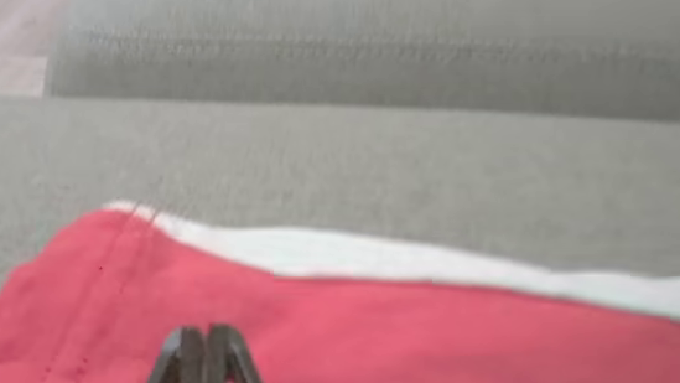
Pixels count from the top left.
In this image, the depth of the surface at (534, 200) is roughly 0.217 m.
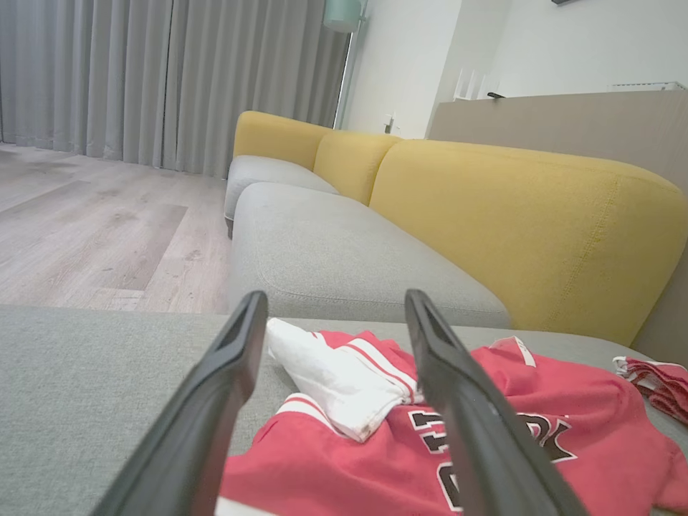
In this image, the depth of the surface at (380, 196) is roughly 1.588 m.
